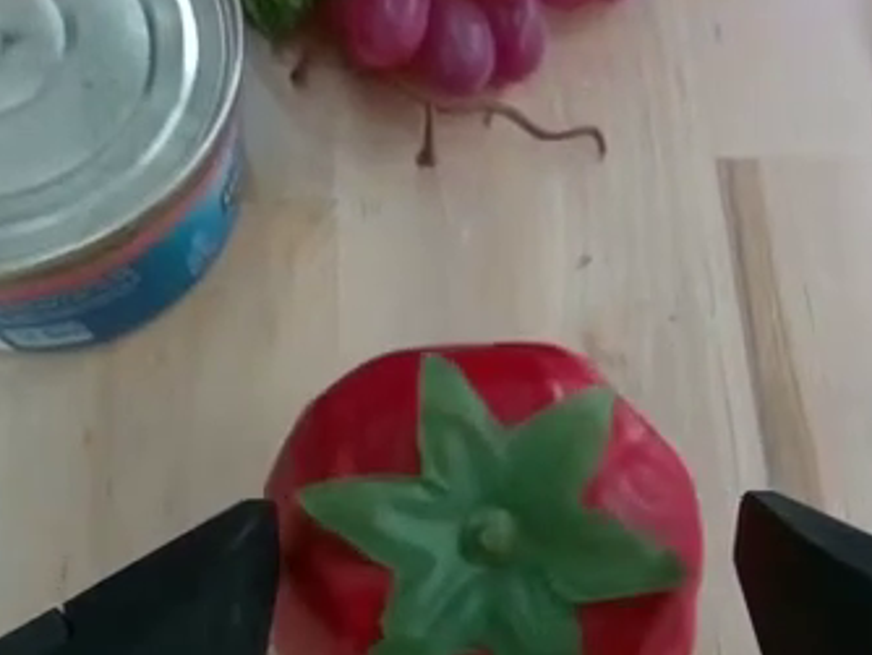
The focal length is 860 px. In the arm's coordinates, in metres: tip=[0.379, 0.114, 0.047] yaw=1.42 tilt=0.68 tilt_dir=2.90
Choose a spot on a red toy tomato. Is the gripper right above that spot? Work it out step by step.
Red toy tomato: pixel (492, 562)
Where the gripper would land: (529, 541)
Offset right in the image ≈ -0.006 m
Offset up in the image ≈ -0.003 m
Image right, in the arm's axes = (cos(yaw), sin(yaw)) = (cos(1.42), sin(1.42)) = (0.150, 0.989)
Image up, in the arm's axes = (-sin(yaw), cos(yaw)) = (-0.989, 0.150)
Move = offset right × image right + offset up × image up = -0.006 × (0.150, 0.989) + (-0.003) × (-0.989, 0.150) = (0.002, -0.006) m
Target = tip + move = (0.379, 0.114) + (0.002, -0.006) = (0.381, 0.108) m
Length of the move = √(0.002² + (-0.006)²) = 0.006 m
Lined up (within 0.02 m)? 0.006 < 0.02, so yes
